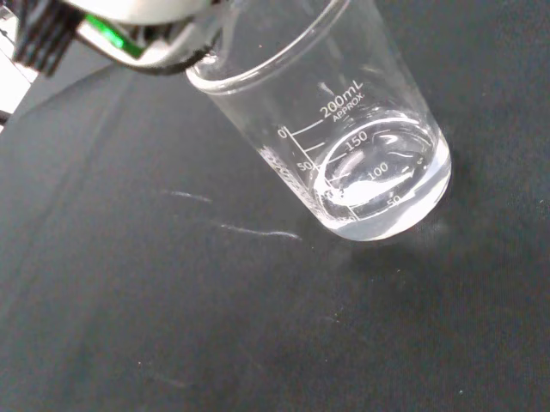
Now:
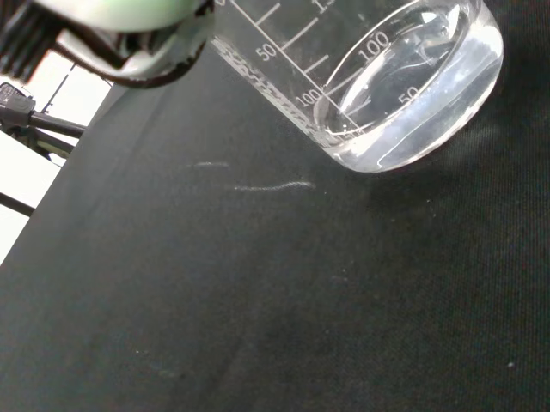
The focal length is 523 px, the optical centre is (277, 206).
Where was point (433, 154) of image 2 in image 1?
[399, 235]
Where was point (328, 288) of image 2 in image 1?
[324, 327]
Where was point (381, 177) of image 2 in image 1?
[360, 244]
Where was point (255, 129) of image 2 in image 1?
[235, 172]
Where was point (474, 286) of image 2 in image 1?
[435, 338]
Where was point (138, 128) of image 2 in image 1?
[88, 135]
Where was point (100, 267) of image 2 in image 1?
[72, 277]
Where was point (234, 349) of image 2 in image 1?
[243, 368]
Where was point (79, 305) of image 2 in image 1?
[53, 312]
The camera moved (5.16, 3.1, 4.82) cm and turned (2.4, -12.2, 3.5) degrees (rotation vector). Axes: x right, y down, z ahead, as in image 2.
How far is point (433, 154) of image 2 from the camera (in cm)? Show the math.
In image 1: (399, 235)
Lens distortion: small
Corrected for the turn = (399, 235) rotated by (-2.4, 12.2, -3.5) degrees = (528, 249)
Disparity in x = 528 - 433 = 95 px
Pixels from centre = 528 - 277 = 251 px
Depth = (focal length * move right - pixels from centre * move ahead) / disparity = (523 * 5.16 - 251 * 4.82) / 95 = (2698.68 - 1209.82) / 95 = 1488.86 / 95 = 15.7 cm
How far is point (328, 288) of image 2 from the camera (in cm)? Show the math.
In image 1: (324, 327)
Lens distortion: small
Corrected for the turn = (324, 327) rotated by (-2.4, 12.2, -3.5) degrees = (450, 350)
Disparity in x = 450 - 328 = 122 px
Pixels from centre = 450 - 277 = 173 px
Depth = (focal length * move right - pixels from centre * move ahead) / disparity = (523 * 5.16 - 173 * 4.82) / 122 = (2698.68 - 833.86) / 122 = 1864.82 / 122 = 15.3 cm
